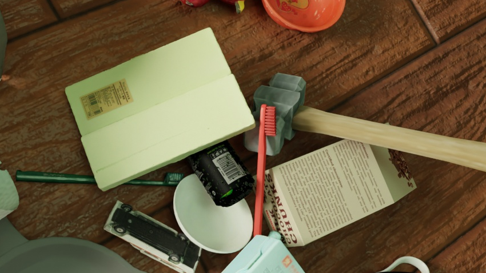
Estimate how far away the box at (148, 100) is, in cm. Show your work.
Edges: (81, 142), (234, 76)
True size ≈ 18.7 cm
Size in the image = sqrt((234 - 81)^2 + (142 - 76)^2) = 167 px
Focal length ≈ 520 px
Depth = focal length * true size / size in the image = 520 * 18.7 / 167 = 58.2 cm
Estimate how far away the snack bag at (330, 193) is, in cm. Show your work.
Edges: (264, 219), (399, 155)
True size ≈ 18.9 cm
Size in the image = sqrt((399 - 264)^2 + (219 - 155)^2) = 149 px
Depth = focal length * true size / size in the image = 520 * 18.9 / 149 = 66.0 cm
